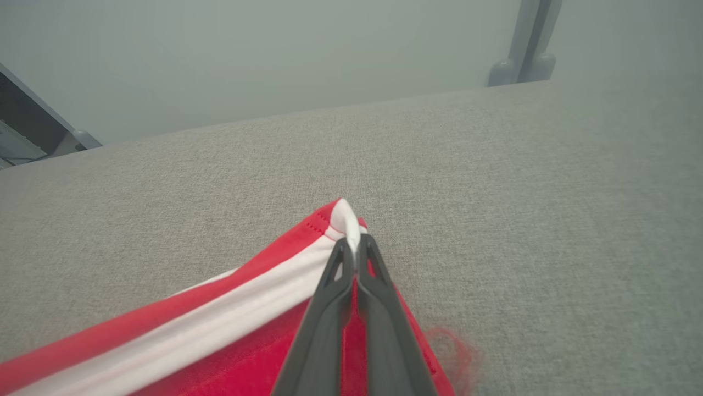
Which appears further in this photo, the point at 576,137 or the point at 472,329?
the point at 576,137

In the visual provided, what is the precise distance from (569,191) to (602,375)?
83mm

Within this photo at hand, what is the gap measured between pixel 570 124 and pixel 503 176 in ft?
0.202

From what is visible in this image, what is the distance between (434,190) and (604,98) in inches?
5.26

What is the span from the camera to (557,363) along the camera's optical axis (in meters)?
0.094

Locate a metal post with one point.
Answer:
(527, 43)

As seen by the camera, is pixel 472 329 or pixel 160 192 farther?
pixel 160 192

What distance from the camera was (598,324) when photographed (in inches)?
3.87

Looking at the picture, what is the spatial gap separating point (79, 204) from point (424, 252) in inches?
10.25

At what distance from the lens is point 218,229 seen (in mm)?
159

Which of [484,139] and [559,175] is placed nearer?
[559,175]

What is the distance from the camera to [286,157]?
0.187m

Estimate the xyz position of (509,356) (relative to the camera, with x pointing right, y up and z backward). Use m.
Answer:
(0.058, -0.050, -0.098)

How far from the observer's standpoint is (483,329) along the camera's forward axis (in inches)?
4.11

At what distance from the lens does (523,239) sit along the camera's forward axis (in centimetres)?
12.2

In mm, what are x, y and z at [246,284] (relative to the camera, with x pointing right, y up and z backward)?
(-51, -31, -132)

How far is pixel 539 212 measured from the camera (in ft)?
0.420

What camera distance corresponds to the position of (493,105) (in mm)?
180
